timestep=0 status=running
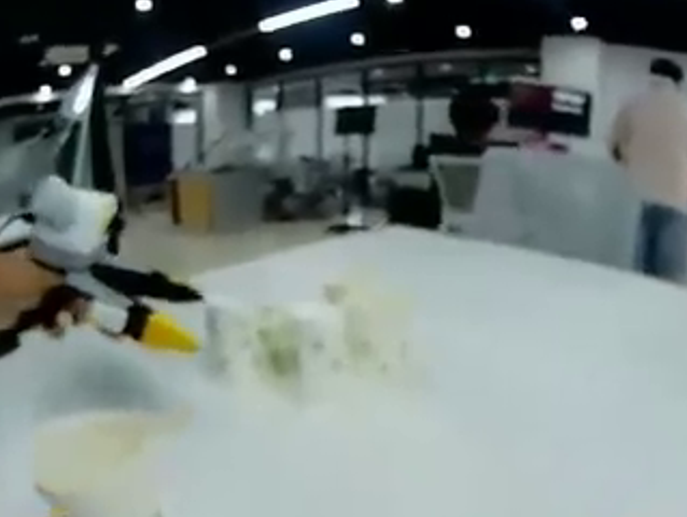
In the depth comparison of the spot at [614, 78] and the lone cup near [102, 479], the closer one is the lone cup near [102, 479].
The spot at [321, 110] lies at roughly 5.76m from the camera.
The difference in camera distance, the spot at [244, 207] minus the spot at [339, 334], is 5.25m.
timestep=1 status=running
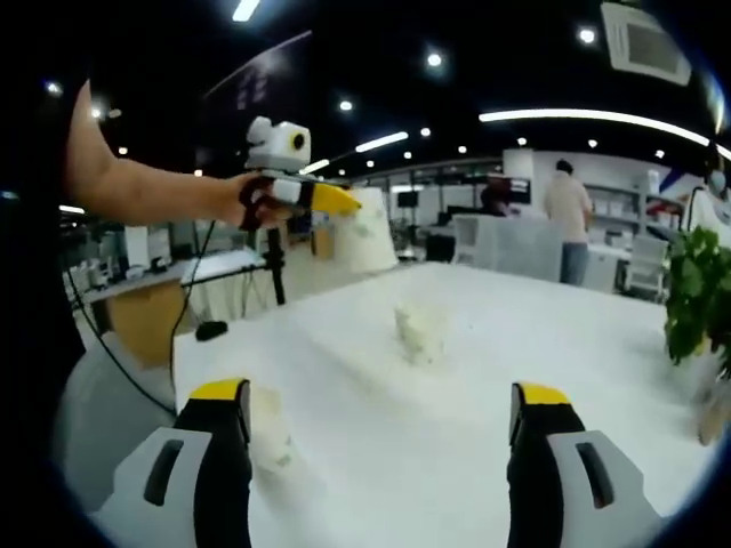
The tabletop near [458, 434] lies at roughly 0.25m from the camera.
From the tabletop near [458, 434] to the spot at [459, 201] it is 5.77m.
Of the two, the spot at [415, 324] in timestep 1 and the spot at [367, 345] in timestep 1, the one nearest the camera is the spot at [415, 324] in timestep 1.
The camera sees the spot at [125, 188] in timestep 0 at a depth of 5.76m.
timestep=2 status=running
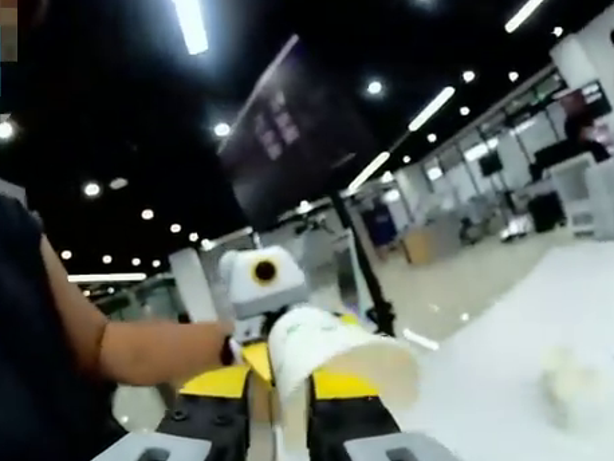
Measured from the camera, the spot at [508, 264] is 3.16m away.
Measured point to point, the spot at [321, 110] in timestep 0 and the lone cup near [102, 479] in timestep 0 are 5.94m apart.
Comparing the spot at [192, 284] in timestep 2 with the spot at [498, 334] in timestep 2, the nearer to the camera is the spot at [498, 334] in timestep 2.
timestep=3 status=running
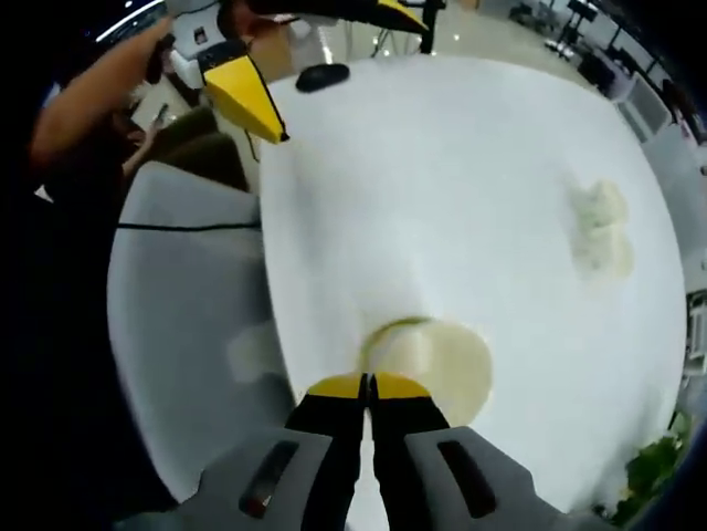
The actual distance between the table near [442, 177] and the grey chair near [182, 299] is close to 0.32m.
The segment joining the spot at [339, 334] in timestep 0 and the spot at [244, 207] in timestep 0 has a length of 5.44m.
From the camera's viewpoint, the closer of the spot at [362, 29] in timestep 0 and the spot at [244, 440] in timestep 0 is the spot at [244, 440] in timestep 0.
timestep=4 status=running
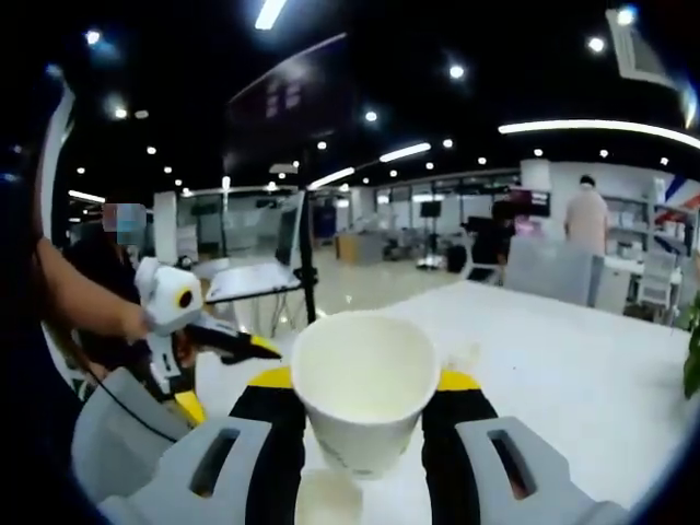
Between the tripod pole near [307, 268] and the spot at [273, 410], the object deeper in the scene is the tripod pole near [307, 268].
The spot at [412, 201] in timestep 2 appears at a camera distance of 5.78m.
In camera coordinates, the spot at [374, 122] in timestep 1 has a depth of 3.79m.
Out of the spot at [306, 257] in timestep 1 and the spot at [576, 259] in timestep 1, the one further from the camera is the spot at [306, 257] in timestep 1.
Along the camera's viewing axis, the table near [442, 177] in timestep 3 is 0.27m out.
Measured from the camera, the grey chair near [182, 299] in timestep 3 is 0.18m away.
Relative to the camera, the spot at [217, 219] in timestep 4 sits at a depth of 5.57m.
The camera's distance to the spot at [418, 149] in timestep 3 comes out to 0.28m.
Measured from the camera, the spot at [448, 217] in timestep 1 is 5.03m away.
